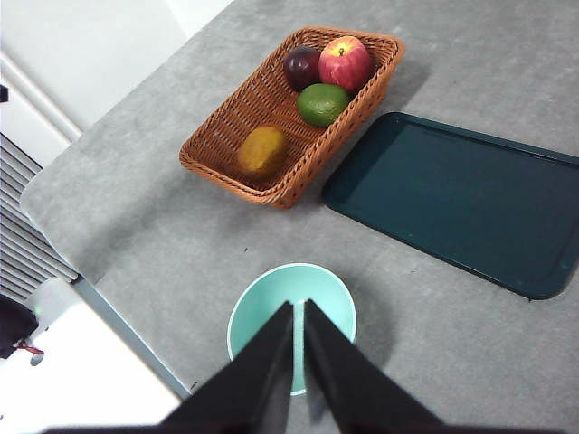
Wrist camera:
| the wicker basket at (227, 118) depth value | 22.4 inches |
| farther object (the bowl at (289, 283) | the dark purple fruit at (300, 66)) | the dark purple fruit |
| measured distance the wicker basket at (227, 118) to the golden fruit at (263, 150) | 4.0 inches |
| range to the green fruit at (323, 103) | 20.0 inches |
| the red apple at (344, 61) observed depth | 20.2 inches |
